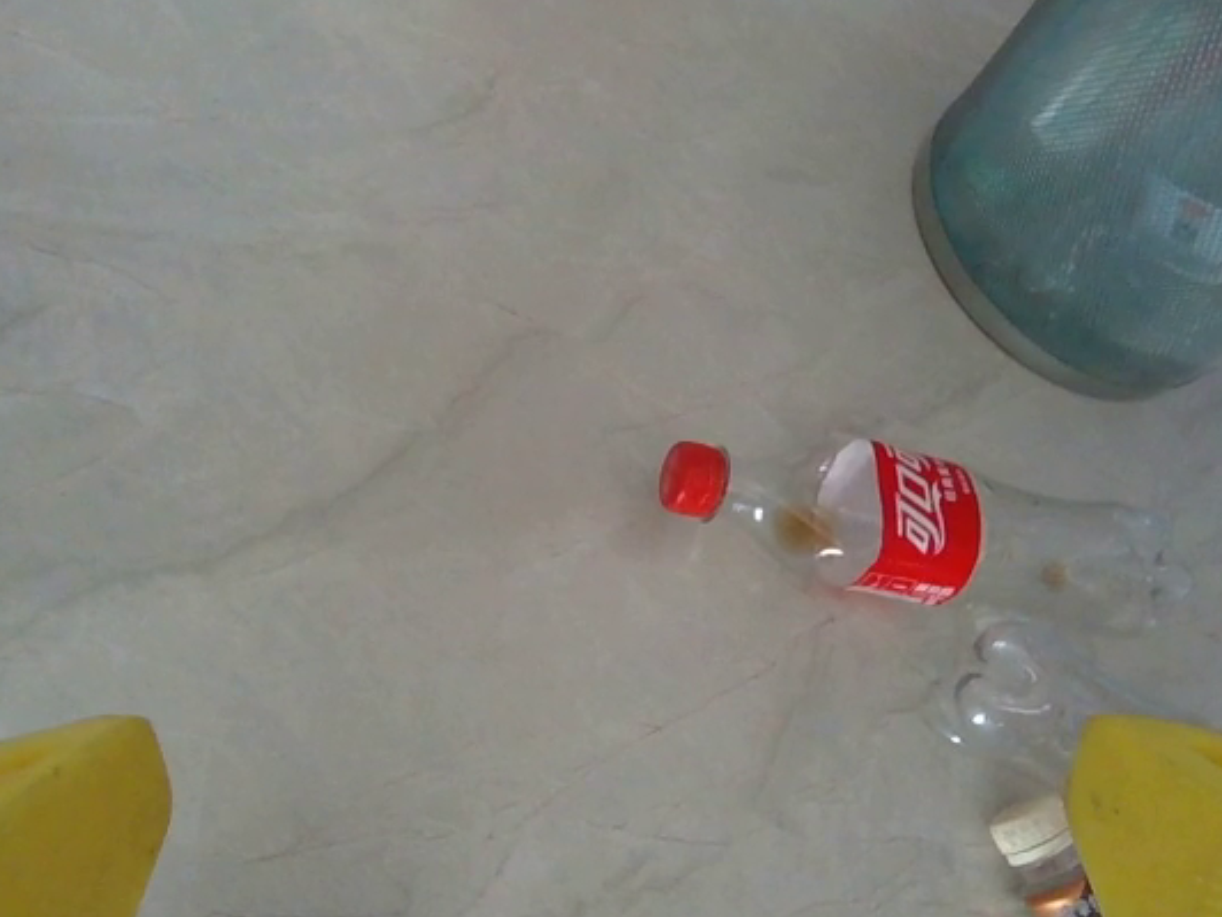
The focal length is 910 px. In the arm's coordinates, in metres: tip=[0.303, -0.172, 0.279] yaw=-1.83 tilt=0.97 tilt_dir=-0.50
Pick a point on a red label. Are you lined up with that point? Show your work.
Red label: at (926, 564)
Where the gripper would land, going straight down: (377, 853)
Error right in the picture ≈ 0.200 m
Error up in the picture ≈ 0.104 m
Picture right, in the arm's axes = (cos(yaw), sin(yaw)) = (cos(-1.83), sin(-1.83)) = (-0.256, -0.967)
Picture up, in the arm's axes = (-sin(yaw), cos(yaw)) = (0.967, -0.256)
Move = error right × picture right + error up × picture up = 0.200 × (-0.256, -0.967) + 0.104 × (0.967, -0.256) = (0.049, -0.220) m
New position = tip + move = (0.303, -0.172) + (0.049, -0.220) = (0.352, -0.392) m
Distance to move = √(0.049² + (-0.220)²) = 0.225 m
Lined up (within 0.02 m)? 0.225 ≥ 0.02, so no
